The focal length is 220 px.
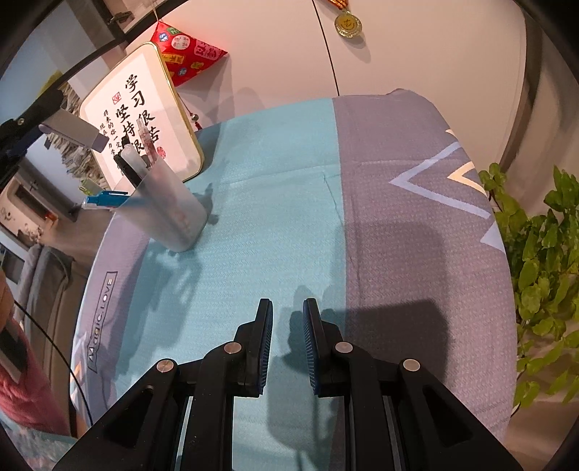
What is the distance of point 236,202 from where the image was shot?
242 millimetres

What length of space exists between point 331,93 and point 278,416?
23.98 inches

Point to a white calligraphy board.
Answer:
(143, 120)

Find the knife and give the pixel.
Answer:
(74,130)

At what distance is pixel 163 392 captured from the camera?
5.2 centimetres

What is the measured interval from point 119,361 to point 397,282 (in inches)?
12.20

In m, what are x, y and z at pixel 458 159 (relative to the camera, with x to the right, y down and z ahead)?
(0.188, -0.096, 0.178)

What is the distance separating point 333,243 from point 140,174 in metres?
0.18

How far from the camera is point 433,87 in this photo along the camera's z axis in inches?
13.58

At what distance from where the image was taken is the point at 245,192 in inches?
9.65

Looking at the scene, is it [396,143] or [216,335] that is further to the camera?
[396,143]

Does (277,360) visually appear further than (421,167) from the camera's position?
No

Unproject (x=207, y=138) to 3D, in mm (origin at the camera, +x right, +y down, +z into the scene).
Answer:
(-142, -192, 345)

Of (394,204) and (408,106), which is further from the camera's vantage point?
(408,106)

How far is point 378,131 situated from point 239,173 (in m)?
0.18

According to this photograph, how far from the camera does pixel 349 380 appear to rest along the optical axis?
0.06 meters

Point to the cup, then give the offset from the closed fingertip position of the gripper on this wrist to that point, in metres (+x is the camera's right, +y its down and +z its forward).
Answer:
(165, 210), offset (-0.119, -0.072, 0.060)

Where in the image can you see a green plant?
(543, 253)

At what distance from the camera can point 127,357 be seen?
18.7 cm

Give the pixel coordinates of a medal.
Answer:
[347, 24]

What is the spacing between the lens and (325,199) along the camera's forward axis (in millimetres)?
206

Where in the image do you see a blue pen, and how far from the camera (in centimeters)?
(103, 200), 13.6 centimeters

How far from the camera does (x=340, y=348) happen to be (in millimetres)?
77
